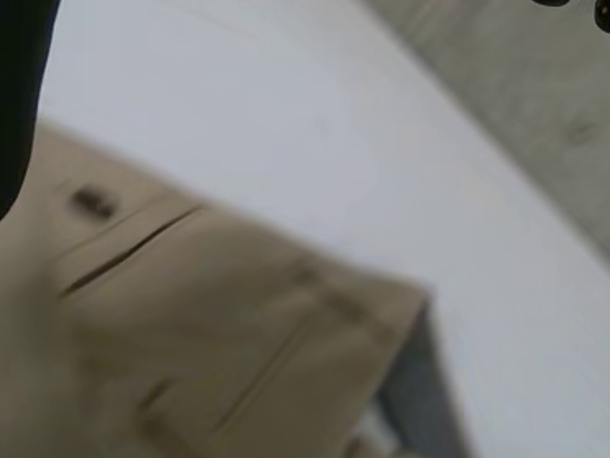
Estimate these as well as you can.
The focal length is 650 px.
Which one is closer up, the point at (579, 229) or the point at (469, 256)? point at (469, 256)
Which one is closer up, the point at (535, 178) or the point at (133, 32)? point at (133, 32)
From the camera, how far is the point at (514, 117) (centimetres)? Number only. 63.7
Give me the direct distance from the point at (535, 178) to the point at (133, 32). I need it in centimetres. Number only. 40.9
